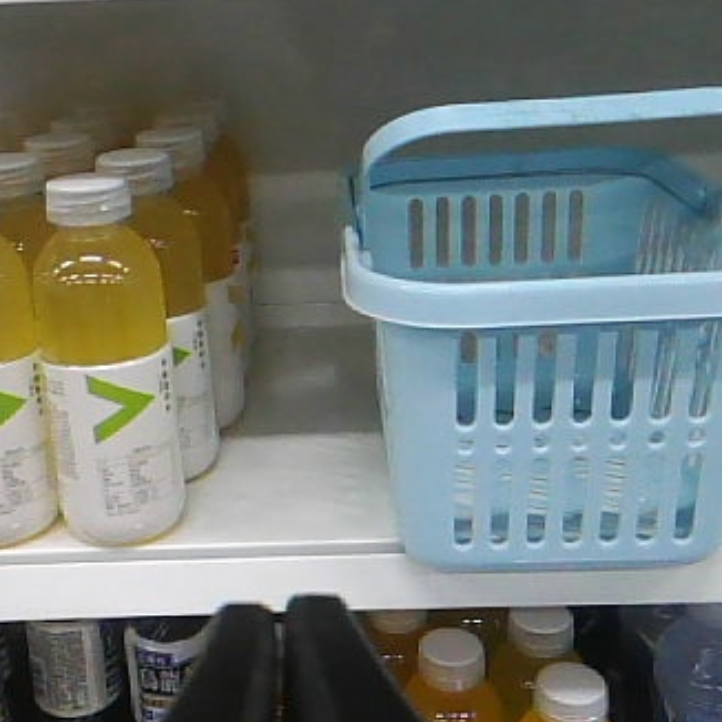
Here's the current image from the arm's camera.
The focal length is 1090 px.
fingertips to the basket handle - 0.38 m
